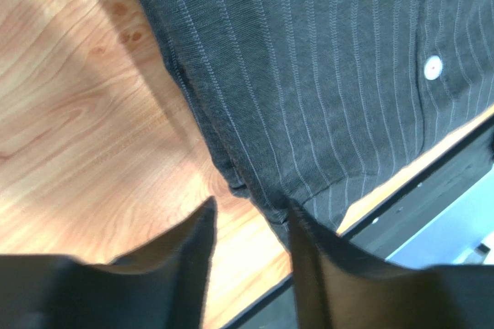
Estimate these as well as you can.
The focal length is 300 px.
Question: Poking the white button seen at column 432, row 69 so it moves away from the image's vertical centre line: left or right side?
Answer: left

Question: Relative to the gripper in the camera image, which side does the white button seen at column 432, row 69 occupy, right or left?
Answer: right

